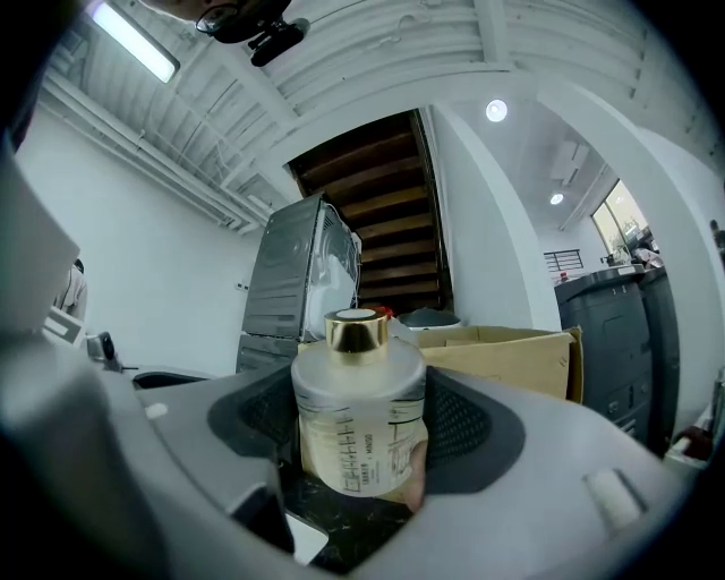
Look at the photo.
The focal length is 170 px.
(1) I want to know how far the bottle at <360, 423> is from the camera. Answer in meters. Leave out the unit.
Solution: 0.06
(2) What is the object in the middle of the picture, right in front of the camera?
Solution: It is a clear bottle with a shiny gold cap.
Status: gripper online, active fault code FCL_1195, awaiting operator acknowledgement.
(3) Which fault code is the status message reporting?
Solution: FCL_1195
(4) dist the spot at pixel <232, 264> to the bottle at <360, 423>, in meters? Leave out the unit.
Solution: 2.78
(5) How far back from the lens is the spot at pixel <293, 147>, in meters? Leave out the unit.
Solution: 1.19
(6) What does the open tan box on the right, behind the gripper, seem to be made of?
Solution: Cardboard
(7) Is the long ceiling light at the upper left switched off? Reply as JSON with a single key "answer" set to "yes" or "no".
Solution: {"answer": "no"}
